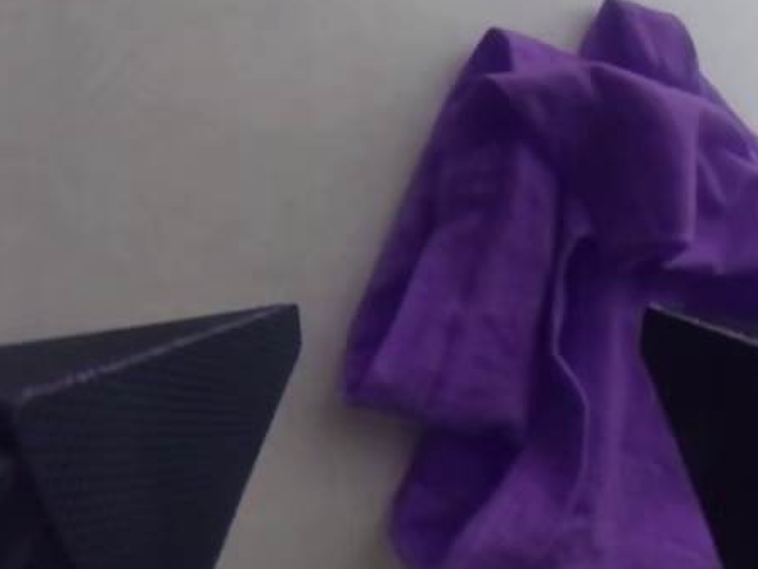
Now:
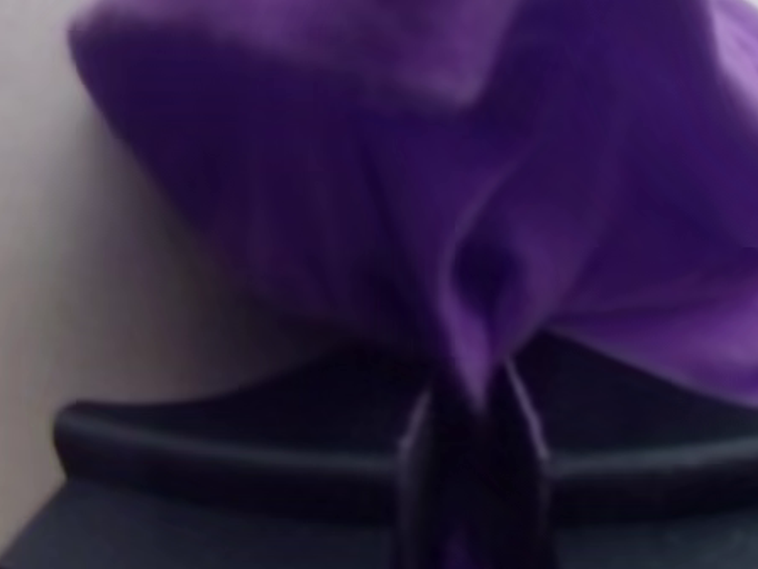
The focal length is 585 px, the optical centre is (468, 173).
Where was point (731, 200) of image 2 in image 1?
out of view
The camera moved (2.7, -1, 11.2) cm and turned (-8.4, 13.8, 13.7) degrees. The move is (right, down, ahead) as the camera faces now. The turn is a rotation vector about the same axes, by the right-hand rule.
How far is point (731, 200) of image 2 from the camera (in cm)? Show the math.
Same point in image 1: out of view, so can't triangulate
Depth ~ 12.7 cm
